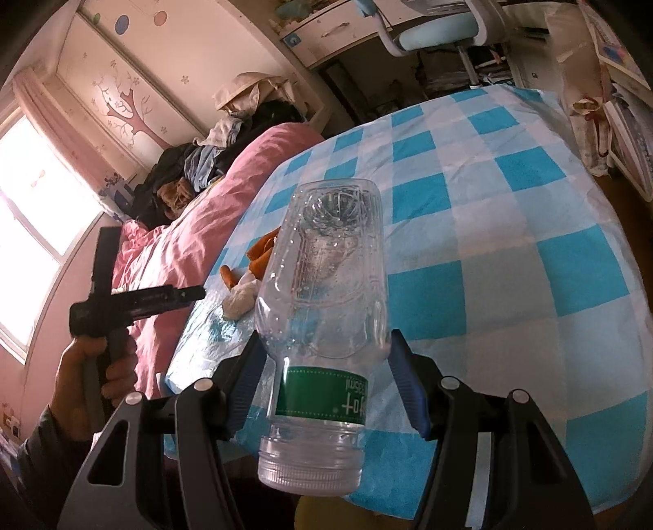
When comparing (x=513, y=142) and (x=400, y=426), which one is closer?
(x=400, y=426)

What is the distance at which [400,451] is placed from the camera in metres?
0.102

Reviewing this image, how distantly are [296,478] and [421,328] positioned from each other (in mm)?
109

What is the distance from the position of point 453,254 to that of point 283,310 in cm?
12.1

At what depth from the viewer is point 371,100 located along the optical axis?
119.9cm

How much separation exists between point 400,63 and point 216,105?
39.58 inches

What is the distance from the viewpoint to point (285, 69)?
2.477 ft

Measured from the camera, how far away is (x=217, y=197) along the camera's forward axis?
0.504 metres

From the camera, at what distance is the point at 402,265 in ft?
0.588

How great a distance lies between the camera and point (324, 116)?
865 mm

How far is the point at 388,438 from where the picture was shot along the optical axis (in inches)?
4.37

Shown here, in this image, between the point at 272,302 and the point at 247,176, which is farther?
the point at 247,176

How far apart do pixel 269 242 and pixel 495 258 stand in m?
0.242

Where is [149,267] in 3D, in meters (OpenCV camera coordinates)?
(-0.559, -0.022, 0.654)

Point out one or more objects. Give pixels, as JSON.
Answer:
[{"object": "clear plastic bottle", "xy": [326, 310]}]

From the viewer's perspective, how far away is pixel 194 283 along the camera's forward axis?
37.4 cm

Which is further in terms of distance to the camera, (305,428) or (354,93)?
(354,93)

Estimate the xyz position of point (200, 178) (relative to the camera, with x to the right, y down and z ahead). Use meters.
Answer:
(-0.515, -0.391, 0.882)
